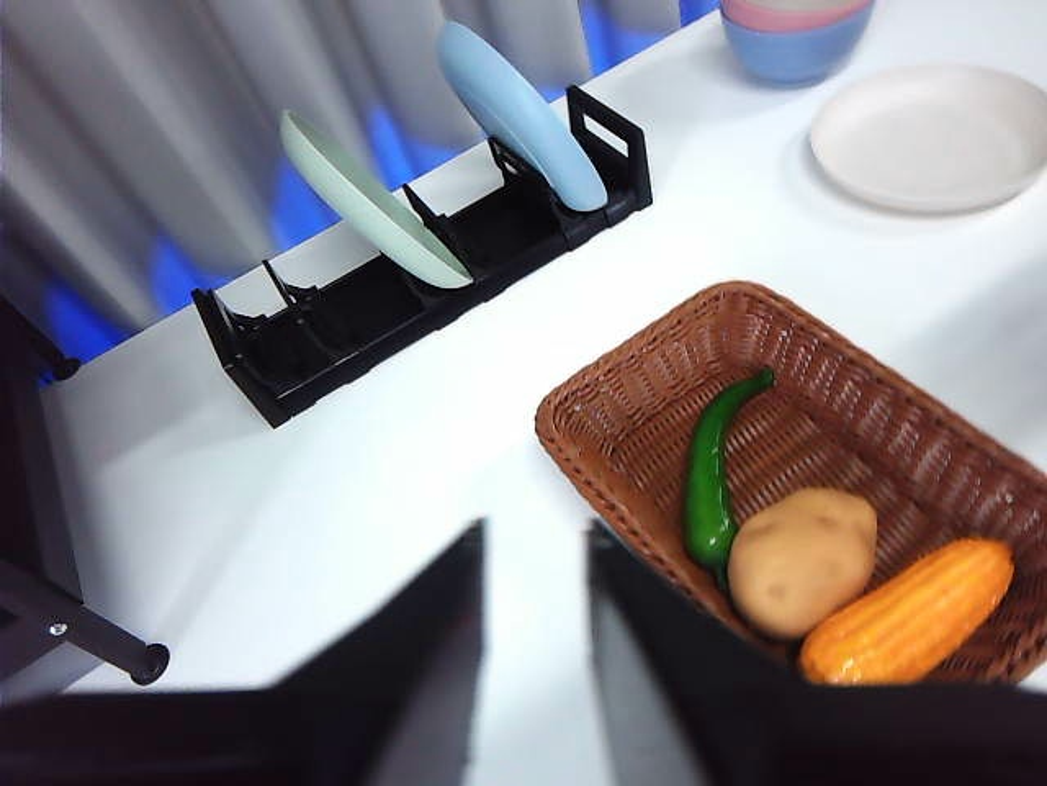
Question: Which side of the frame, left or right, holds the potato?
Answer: Right.

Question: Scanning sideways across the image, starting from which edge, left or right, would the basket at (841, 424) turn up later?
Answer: Left.

